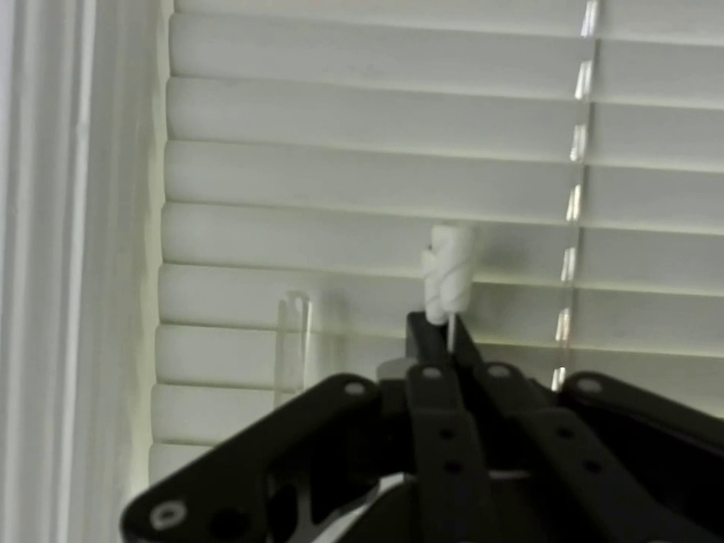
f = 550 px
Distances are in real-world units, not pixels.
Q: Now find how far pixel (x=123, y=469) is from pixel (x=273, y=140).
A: 11.2 cm.
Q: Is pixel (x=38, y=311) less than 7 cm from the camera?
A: Nope.
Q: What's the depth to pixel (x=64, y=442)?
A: 15.2 cm.
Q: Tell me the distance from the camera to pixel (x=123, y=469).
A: 16.7 cm.
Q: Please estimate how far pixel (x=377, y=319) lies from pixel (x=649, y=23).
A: 12.3 cm.
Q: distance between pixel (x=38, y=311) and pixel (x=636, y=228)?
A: 17.8 cm.
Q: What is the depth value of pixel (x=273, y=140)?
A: 17.1 cm.
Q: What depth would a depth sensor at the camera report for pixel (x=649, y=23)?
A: 17.4 cm.
